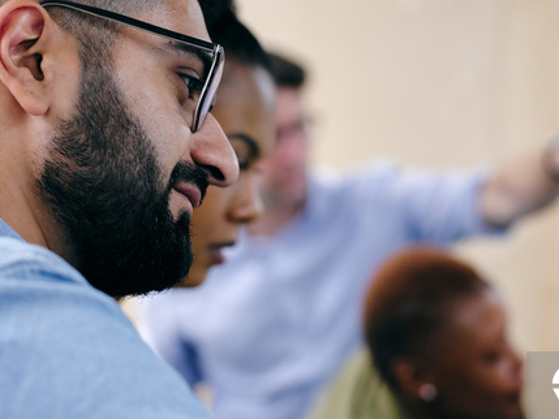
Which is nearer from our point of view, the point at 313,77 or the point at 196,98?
the point at 196,98

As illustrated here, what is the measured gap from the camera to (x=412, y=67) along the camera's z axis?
2206 millimetres

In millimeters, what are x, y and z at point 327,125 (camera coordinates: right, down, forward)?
(144, -251, 2285)

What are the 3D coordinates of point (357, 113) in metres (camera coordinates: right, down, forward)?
(0.23, -0.28, 2.27)

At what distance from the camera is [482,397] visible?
1.20m

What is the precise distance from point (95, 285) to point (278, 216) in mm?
1113

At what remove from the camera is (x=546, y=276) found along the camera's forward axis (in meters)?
2.14

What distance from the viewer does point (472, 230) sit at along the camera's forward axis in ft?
5.65

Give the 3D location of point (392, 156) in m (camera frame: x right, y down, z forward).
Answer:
(0.33, -0.16, 2.25)

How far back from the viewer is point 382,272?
1.29 m

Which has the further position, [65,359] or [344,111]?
[344,111]

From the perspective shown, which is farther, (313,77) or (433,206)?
(313,77)

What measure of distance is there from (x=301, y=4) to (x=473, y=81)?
552 millimetres

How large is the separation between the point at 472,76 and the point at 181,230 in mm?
1674

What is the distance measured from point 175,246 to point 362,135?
1.65 metres

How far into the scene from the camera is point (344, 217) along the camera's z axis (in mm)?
1846

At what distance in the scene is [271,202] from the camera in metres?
1.79

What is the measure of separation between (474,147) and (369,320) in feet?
3.48

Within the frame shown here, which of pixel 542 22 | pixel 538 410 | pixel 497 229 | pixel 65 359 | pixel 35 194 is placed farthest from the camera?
pixel 542 22

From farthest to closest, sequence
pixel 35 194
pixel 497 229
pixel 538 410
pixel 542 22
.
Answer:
pixel 542 22
pixel 497 229
pixel 538 410
pixel 35 194

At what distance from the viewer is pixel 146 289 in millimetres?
703

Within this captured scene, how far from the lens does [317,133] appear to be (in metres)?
2.30

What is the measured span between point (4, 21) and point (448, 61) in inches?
68.9
